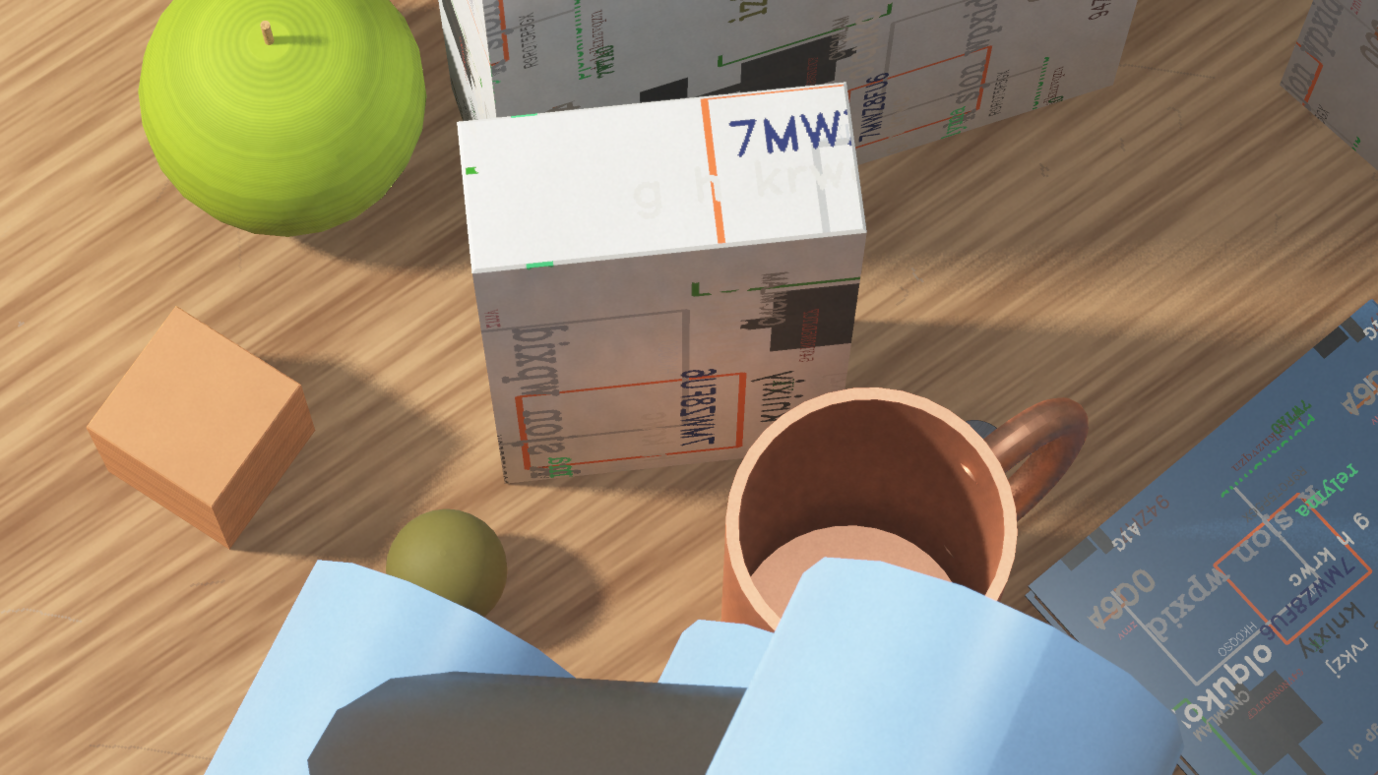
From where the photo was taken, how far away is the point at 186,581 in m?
0.980

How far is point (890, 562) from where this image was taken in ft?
3.211

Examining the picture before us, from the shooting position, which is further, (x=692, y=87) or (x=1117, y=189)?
(x=1117, y=189)

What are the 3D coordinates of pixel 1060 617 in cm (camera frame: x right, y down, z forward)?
(9.8, 6.1, 96.7)

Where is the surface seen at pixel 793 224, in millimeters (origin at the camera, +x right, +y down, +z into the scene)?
(24, -37, 835)

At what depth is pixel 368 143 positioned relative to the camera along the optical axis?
962 millimetres

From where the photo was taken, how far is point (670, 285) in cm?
85.4

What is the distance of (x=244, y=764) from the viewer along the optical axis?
2.656 ft

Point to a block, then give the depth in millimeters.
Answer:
[202, 427], 952 millimeters

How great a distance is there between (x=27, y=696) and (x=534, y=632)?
136mm

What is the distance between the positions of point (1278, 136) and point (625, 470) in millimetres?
206

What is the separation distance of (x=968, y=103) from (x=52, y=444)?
0.266 m

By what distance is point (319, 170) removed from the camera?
95.9cm

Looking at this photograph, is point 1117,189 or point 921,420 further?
point 1117,189

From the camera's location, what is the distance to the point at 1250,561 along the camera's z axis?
972mm

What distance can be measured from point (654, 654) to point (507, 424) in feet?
0.263

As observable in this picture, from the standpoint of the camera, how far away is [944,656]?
617mm

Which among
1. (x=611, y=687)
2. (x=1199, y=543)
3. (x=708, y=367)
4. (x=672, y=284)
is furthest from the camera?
(x=1199, y=543)

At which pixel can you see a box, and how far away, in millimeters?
[661,273], 846 millimeters
